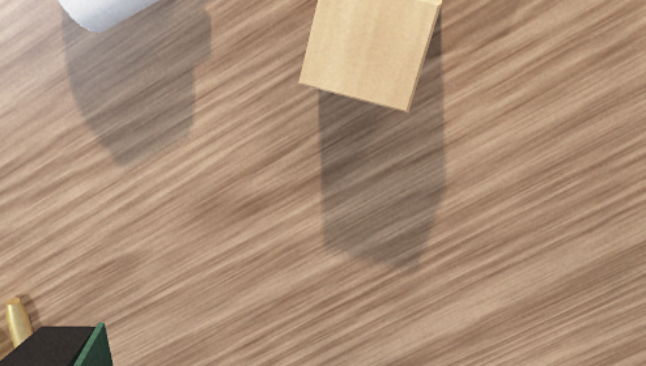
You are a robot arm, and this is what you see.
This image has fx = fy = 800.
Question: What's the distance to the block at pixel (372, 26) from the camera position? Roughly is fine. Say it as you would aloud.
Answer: nine inches

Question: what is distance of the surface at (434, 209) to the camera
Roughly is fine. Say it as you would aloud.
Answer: twelve inches

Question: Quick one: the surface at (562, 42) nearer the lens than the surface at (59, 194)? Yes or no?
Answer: yes

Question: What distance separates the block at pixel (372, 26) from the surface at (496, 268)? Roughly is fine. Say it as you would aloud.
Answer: five inches

